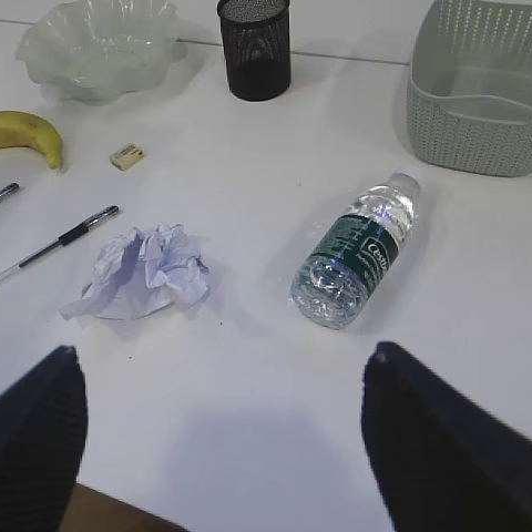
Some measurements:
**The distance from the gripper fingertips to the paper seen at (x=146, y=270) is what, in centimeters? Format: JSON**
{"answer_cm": 32}

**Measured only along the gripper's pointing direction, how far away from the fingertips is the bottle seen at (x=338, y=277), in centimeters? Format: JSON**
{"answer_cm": 27}

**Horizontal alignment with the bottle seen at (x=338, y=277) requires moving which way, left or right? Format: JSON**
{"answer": "right"}

